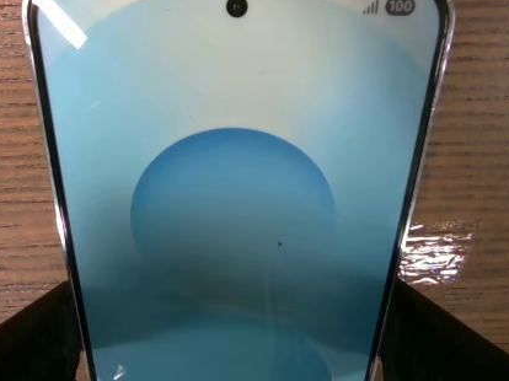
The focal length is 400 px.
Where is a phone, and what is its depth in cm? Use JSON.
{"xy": [237, 81], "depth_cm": 6.8}
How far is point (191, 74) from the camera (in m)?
0.068
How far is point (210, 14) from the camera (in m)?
0.064
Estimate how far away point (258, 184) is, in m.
0.076
